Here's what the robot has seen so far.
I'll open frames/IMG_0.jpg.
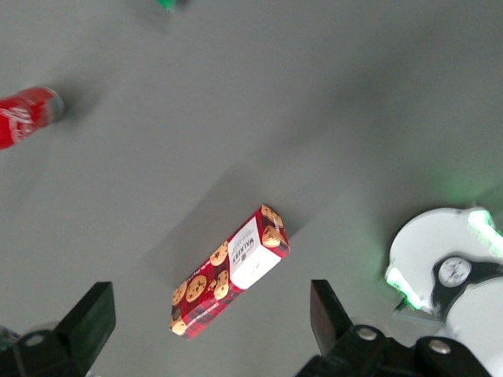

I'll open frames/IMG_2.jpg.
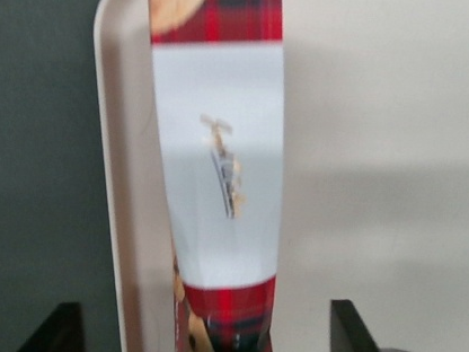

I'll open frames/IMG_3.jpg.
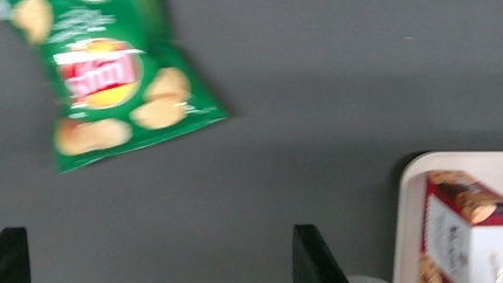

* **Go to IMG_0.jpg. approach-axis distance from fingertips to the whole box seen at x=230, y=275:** 12.2 in
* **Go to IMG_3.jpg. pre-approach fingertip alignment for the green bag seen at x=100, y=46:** left 2.7 in, up 1.7 in
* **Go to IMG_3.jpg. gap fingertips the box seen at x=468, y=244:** 12.5 in
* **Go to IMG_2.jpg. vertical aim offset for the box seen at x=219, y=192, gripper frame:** up 1.9 in
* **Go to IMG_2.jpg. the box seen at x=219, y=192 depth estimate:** 5.2 in
